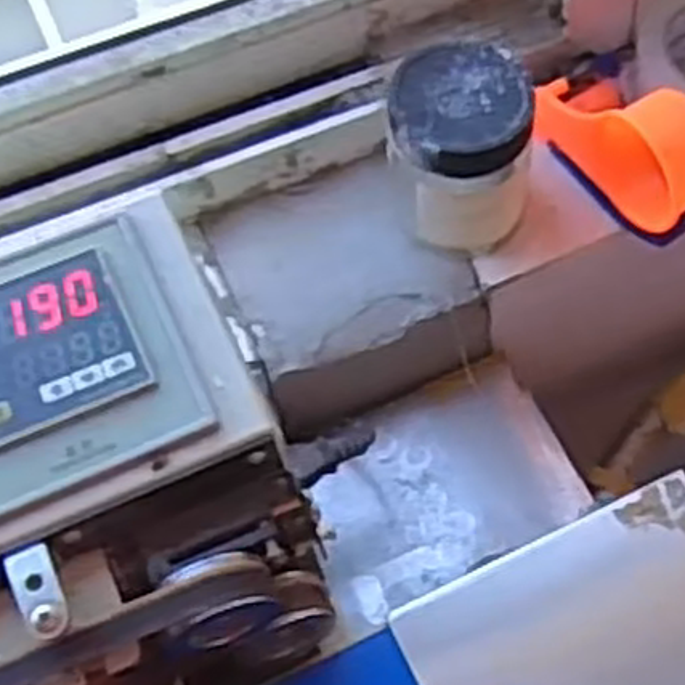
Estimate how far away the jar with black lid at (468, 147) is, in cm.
68.4
